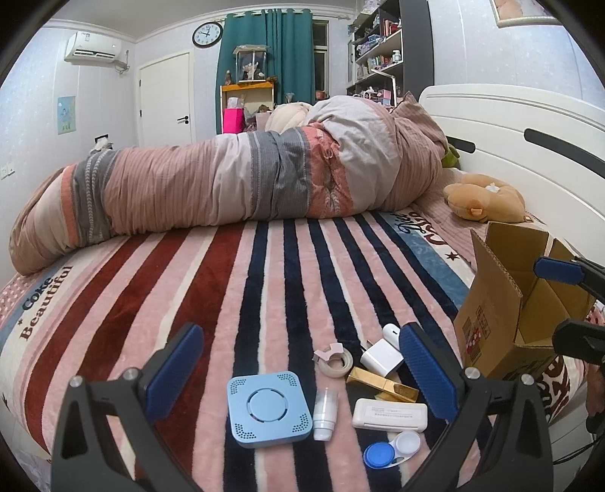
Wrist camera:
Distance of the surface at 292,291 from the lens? Around 0.398 m.
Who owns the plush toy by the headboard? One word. Unknown
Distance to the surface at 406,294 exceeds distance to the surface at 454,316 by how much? Around 0.057 m.
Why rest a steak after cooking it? So it keeps its juices
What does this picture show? A bedroom with a rolled-up quilt, an open cardboard box and several small items on a bed, with gripper jaws in the foreground.
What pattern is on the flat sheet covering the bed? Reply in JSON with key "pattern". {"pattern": "stripes"}
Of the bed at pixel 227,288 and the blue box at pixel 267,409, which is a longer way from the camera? The bed.
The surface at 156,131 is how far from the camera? Around 2.438 m.
